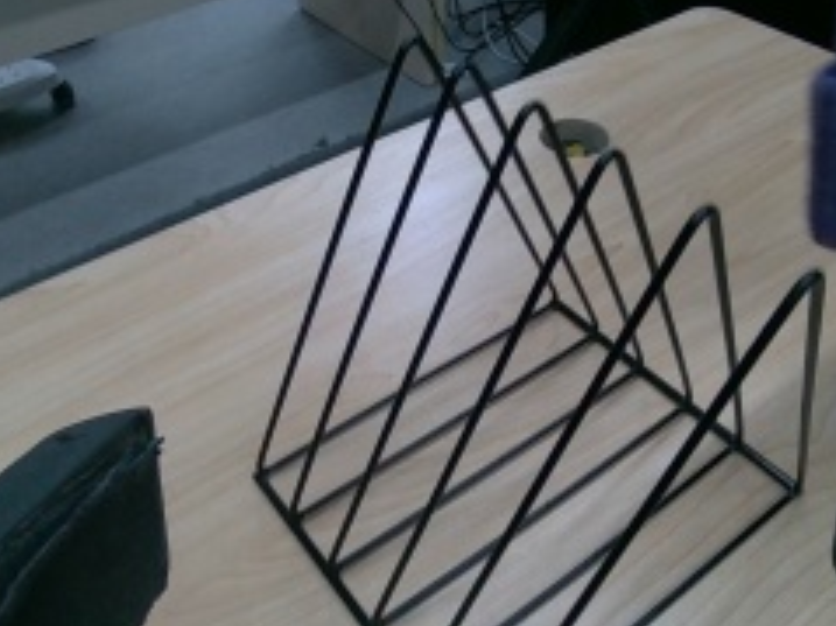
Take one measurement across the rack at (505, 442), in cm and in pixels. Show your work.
Physical size ≈ 24.2 cm
Opposite edges: (304, 315), (717, 565)
Size in pixels = √((717 − 304)² + (565 − 315)²) = 483 px
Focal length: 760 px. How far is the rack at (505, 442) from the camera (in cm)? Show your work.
Depth = focal length × physical size ÷ size in pixels = 760 × 24.2 ÷ 483 = 38.1 cm
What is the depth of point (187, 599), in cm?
31.2
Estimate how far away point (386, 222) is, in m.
0.47
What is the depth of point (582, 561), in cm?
32.0
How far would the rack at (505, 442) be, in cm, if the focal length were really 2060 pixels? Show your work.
Depth = focal length × physical size ÷ size in pixels = 2060 × 24.2 ÷ 483 = 103.2 cm
